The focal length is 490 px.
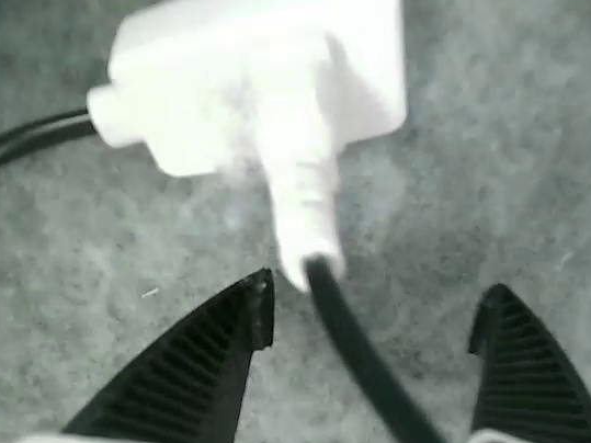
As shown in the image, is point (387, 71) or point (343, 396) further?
point (343, 396)

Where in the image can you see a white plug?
(303, 194)

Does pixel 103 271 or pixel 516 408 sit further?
pixel 103 271

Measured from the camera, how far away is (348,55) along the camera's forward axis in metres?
0.095

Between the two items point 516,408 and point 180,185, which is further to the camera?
point 180,185

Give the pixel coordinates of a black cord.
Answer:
(365, 364)

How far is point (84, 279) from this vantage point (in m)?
0.127

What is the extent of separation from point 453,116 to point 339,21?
0.036 metres

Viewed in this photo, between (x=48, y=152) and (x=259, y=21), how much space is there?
0.059 meters

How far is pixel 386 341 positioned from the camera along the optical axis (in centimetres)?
13.4

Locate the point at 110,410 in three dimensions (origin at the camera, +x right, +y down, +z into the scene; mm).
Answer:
(-31, 32, 85)

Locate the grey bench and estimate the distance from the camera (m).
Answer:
(546,167), 0.114 m

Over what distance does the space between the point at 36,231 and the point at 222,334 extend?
0.177ft

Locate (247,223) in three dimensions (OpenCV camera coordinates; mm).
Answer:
(-12, 0, 123)

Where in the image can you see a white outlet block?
(262, 46)

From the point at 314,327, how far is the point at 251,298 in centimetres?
2.6

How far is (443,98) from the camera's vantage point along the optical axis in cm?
10.9

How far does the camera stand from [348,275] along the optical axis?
0.127m

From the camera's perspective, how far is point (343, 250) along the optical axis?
0.409ft

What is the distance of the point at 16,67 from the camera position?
0.109 m

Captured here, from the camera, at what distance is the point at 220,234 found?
4.87 inches
